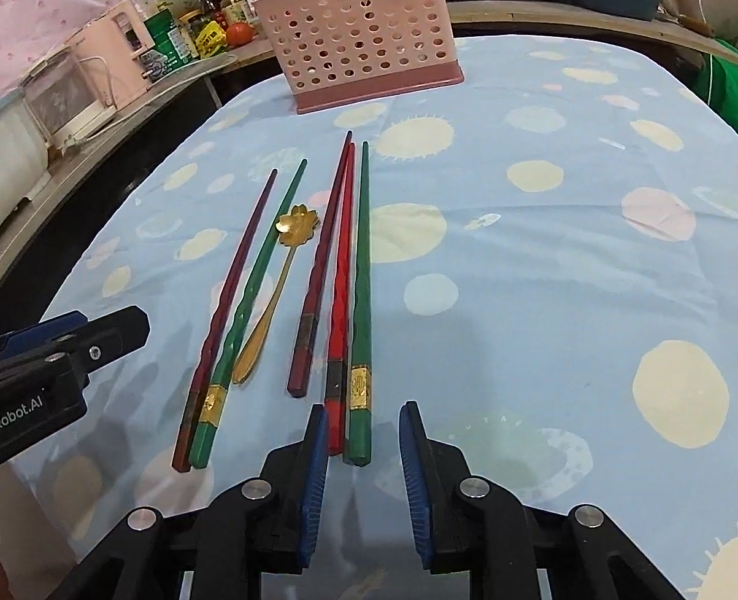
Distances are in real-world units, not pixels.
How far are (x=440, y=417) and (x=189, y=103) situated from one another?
0.812 meters

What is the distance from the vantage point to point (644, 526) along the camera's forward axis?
3.31 inches

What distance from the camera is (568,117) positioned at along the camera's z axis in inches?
9.68

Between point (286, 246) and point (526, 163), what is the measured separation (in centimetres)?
16.1

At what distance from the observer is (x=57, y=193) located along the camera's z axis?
0.362m

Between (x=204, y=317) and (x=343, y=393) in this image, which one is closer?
(x=343, y=393)

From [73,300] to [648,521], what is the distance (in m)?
0.427

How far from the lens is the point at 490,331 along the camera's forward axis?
0.152 meters

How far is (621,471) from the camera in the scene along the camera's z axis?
0.327ft

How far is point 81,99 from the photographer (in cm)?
63.3

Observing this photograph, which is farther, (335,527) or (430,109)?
(430,109)

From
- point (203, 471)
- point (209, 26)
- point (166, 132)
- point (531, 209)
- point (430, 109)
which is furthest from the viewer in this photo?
point (209, 26)

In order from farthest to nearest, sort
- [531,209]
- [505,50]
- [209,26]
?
[209,26] > [505,50] > [531,209]

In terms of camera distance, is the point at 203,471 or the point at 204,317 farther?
the point at 204,317

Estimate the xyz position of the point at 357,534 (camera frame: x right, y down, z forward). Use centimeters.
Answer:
(-0.4, 8.0, 11.2)

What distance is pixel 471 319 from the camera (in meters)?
0.158

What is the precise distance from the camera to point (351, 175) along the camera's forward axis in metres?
0.258

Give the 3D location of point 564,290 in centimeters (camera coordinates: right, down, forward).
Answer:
(8.7, -0.5, 15.4)

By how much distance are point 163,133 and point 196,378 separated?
0.707m

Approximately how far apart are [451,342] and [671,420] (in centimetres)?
9.7

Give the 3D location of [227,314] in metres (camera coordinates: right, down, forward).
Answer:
(-0.078, 0.008, 0.201)

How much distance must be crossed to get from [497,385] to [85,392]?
0.809 feet

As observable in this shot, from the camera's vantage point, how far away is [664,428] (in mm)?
102
